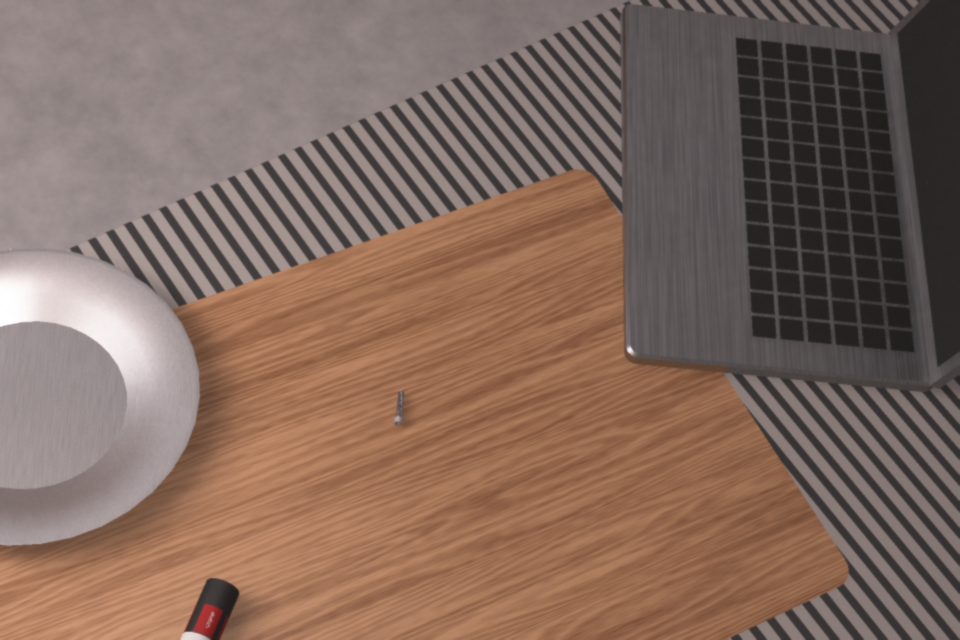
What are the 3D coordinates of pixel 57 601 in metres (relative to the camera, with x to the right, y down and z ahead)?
(-0.247, 0.165, 1.057)

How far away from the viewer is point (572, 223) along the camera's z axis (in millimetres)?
1253

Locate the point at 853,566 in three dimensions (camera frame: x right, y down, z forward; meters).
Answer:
(0.235, 0.155, 1.138)

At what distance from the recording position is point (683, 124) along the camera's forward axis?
1.298 metres

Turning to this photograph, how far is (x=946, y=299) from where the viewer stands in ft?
3.981

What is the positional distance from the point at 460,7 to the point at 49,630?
1.463 meters

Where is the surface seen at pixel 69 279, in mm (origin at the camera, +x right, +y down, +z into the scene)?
(-263, -26, 1158)

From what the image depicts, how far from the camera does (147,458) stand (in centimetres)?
109.8

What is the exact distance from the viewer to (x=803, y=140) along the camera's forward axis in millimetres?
1303

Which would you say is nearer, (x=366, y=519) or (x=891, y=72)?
(x=366, y=519)

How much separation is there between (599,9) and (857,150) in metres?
1.136

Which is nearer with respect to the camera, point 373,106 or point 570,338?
point 570,338

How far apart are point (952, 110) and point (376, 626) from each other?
1.793ft

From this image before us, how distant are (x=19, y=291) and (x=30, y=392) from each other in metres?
0.071

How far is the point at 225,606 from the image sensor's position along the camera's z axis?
3.443ft

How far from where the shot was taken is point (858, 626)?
1.116 meters

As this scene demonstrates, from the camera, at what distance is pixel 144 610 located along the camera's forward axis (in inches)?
41.77

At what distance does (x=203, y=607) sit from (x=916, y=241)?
56.0 centimetres

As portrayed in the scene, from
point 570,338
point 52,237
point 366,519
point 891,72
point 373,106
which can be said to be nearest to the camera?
point 366,519

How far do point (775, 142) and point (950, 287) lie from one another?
0.171 meters

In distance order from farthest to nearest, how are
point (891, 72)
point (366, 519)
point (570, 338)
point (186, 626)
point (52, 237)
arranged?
1. point (52, 237)
2. point (891, 72)
3. point (570, 338)
4. point (366, 519)
5. point (186, 626)

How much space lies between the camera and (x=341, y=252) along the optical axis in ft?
3.985
